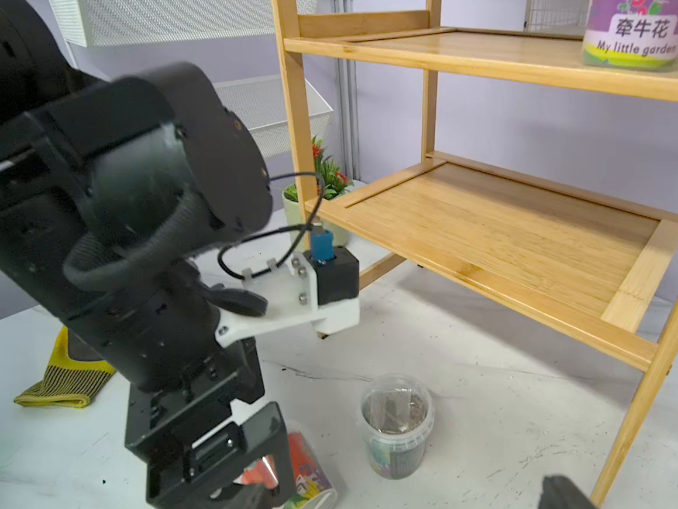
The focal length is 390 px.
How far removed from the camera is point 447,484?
1.110 ft

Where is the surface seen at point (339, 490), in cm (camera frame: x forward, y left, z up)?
(35.1, -0.2, -19.9)

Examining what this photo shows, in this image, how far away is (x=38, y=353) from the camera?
1.825ft

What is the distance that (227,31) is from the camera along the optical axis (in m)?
0.604

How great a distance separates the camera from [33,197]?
0.179m

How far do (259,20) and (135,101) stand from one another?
1.767ft

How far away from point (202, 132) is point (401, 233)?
23.1 centimetres

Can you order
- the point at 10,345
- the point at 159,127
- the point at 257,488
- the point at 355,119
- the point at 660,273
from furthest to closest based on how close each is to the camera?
the point at 355,119
the point at 10,345
the point at 660,273
the point at 159,127
the point at 257,488

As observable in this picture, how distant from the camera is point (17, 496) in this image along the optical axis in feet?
1.291

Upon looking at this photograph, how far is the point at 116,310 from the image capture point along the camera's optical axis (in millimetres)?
201

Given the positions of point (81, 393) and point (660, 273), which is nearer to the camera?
point (660, 273)

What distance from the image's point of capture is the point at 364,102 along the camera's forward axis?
908 mm

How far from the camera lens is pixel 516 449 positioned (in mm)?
356

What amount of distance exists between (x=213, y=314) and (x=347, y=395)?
24.8cm

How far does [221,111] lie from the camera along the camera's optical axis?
0.178 meters

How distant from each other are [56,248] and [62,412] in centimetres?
36.9

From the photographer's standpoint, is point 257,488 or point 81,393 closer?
point 257,488

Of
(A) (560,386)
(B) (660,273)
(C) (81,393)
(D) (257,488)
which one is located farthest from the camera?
(C) (81,393)

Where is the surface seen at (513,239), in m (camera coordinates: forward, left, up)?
(0.341, -0.161, 0.013)

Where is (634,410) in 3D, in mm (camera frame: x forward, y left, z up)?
(216, -186, -91)

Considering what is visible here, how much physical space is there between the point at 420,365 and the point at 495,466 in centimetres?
14.0

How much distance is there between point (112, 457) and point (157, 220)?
13.75 inches

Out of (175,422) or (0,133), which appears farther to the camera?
(175,422)
